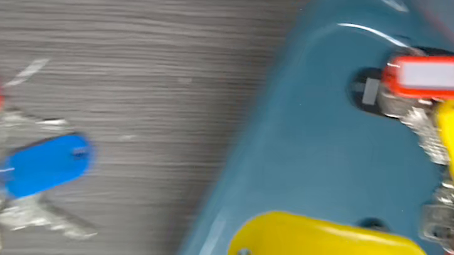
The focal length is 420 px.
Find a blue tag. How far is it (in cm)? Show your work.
Location: (47, 165)
Edge pixels: (1, 181), (92, 148)
Size in pixels = √((92 - 1)² + (181 - 148)²) = 97 px
True size ≈ 4.9 cm
Depth = focal length · true size / size in pixels = 420 · 4.9 / 97 = 21.2 cm
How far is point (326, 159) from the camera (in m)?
0.233
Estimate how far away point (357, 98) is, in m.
0.233
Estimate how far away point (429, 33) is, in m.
0.221
